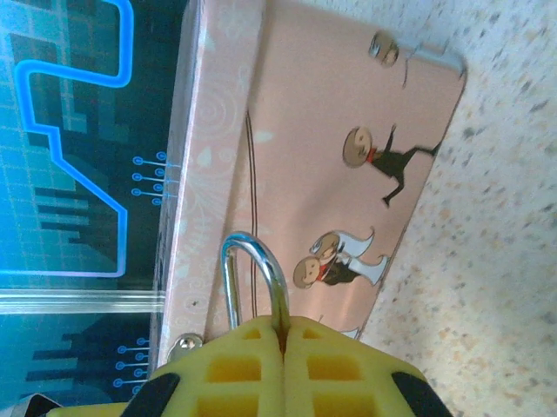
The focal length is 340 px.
<question>checking depth order, the single pink tin box @ 348,156 or the point at 381,309 nearer the camera?
a: the single pink tin box @ 348,156
b: the point at 381,309</question>
<answer>a: the single pink tin box @ 348,156</answer>
<question>How far is the point at 177,375 from where the picture was taken?
a: 3.4 cm
b: 6.4 cm
c: 1.8 cm
d: 12.1 cm</question>
<answer>b: 6.4 cm</answer>
<question>How far away does the point at 379,94 sit from the point where this was shot?
a: 44.2 cm
b: 16.5 cm
c: 10.1 cm
d: 27.0 cm</question>
<answer>c: 10.1 cm</answer>
<question>Need depth of the point at 437,227 from the camera.
a: 11.8 cm
b: 19.6 cm</question>
<answer>a: 11.8 cm</answer>
<question>Give an estimate of the distance between the single pink tin box @ 348,156 and the point at 177,375.
a: 5.2 cm
b: 7.7 cm</question>
<answer>b: 7.7 cm</answer>
<question>What distance is the point at 251,175 from the camera at?
a: 6.8 cm
b: 9.9 cm
c: 14.5 cm</question>
<answer>b: 9.9 cm</answer>
<question>What's the distance from my viewpoint to the point at 249,216?
a: 10.5 cm
b: 16.6 cm
c: 4.2 cm
d: 6.7 cm</question>
<answer>a: 10.5 cm</answer>
<question>In this photo, does the point at 529,121 lie less than 20 cm from the point the shot was taken from?
a: No
b: Yes</question>
<answer>b: Yes</answer>
